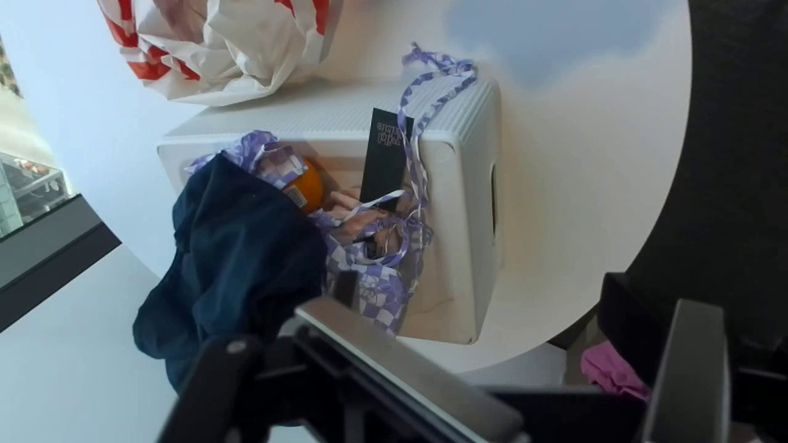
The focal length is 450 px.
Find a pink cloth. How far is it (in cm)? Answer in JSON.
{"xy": [615, 370], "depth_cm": 123.6}
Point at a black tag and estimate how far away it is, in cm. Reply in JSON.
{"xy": [383, 157], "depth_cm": 41.9}
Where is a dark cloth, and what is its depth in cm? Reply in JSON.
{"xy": [246, 247], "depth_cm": 35.3}
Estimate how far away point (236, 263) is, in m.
0.350
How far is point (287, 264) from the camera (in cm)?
36.0
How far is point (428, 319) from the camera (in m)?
0.528
